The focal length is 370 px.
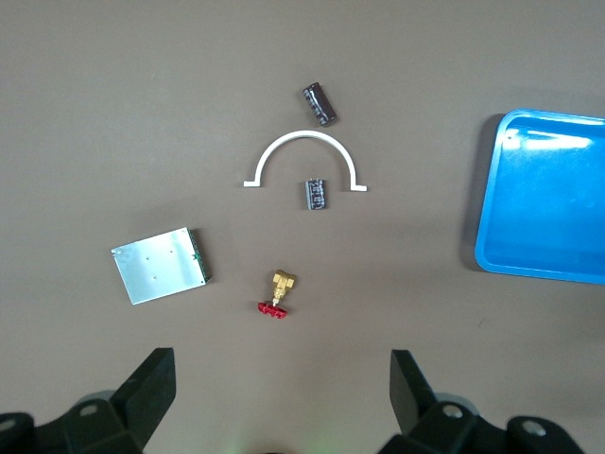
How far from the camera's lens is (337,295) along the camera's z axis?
64.3cm

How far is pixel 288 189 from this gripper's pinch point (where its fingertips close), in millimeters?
469

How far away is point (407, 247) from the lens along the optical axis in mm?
631

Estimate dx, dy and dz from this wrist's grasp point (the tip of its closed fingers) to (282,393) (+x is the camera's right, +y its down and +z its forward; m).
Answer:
(-0.033, 0.237, 0.507)

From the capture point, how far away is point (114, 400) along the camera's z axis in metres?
0.116

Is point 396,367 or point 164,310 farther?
point 164,310

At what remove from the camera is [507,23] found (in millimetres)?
577

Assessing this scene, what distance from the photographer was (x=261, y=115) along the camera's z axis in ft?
1.952

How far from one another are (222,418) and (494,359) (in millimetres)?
513

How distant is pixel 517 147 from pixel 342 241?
0.330m

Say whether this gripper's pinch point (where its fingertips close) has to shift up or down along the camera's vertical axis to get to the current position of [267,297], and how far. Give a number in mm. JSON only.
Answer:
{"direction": "down", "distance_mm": 54}

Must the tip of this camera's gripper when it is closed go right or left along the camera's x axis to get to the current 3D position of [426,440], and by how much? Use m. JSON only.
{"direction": "right", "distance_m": 0.040}

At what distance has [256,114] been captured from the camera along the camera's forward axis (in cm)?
59.5

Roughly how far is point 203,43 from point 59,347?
1.917 feet

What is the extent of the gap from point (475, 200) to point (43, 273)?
2.477 feet

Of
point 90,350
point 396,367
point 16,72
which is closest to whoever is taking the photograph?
point 396,367

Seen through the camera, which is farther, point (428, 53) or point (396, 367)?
point (428, 53)

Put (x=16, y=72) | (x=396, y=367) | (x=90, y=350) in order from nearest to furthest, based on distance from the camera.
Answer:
(x=396, y=367), (x=16, y=72), (x=90, y=350)

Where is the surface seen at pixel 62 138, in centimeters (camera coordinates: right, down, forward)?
(-39.9, -15.2, 59.7)

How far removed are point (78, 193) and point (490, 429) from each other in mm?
677

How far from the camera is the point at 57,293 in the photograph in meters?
0.637

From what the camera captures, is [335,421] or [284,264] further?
[335,421]

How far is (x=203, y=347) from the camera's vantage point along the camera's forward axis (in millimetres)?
656

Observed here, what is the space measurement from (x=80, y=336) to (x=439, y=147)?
706 mm

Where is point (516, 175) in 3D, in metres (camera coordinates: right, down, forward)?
(0.355, -0.094, 0.612)

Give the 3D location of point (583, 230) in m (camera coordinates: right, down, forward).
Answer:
(0.482, -0.001, 0.629)

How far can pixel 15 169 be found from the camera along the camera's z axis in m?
0.603
